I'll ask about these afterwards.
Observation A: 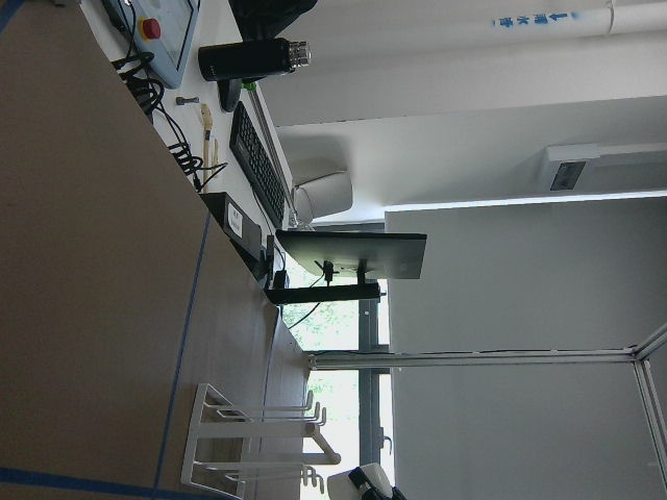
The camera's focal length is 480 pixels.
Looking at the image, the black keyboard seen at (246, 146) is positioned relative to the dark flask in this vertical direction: down.
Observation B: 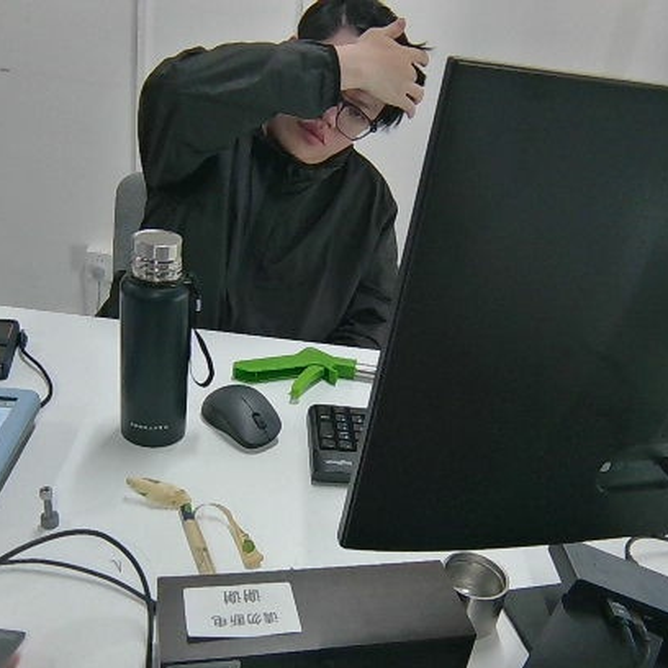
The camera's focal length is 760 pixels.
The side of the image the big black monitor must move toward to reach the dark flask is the left.
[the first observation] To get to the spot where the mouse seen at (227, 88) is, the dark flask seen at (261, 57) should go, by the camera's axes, 9.3 centimeters left, 2.3 centimeters down and 11.3 centimeters forward.
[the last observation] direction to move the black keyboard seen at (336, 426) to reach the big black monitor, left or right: right
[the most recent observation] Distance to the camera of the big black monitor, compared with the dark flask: closer.
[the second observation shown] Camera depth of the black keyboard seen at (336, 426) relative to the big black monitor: farther.
